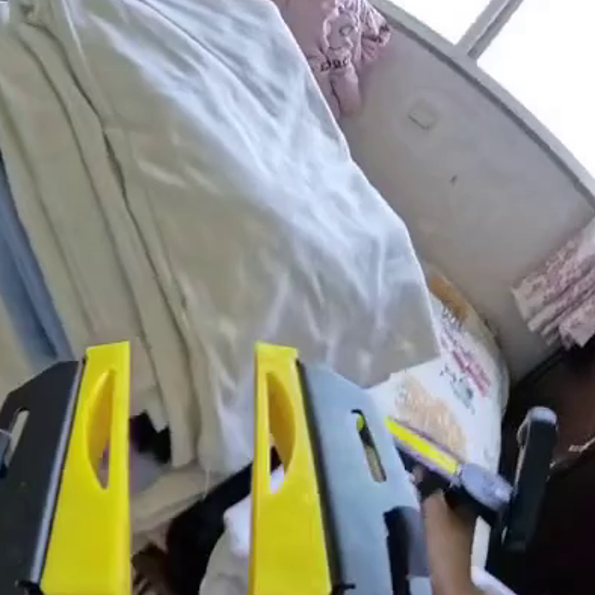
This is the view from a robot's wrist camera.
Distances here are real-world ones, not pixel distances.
Going straight from point (479, 272) to point (447, 0) covers 1.3 meters.
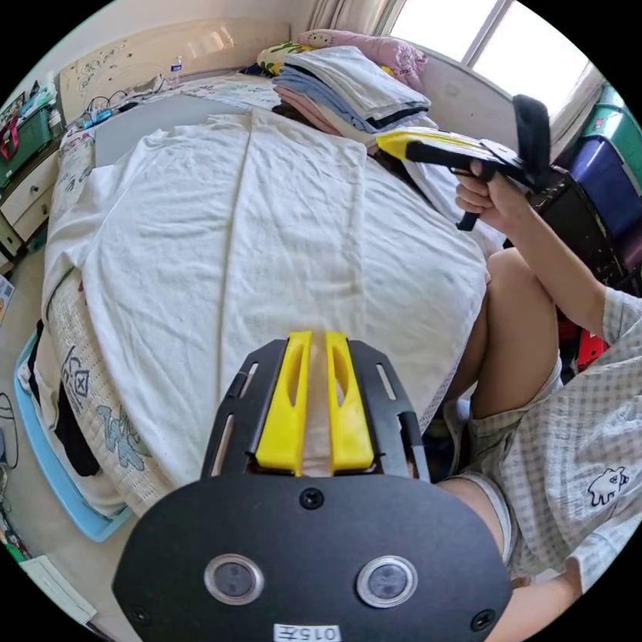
Going straight from point (443, 470) to point (344, 493) covers 0.7 meters.
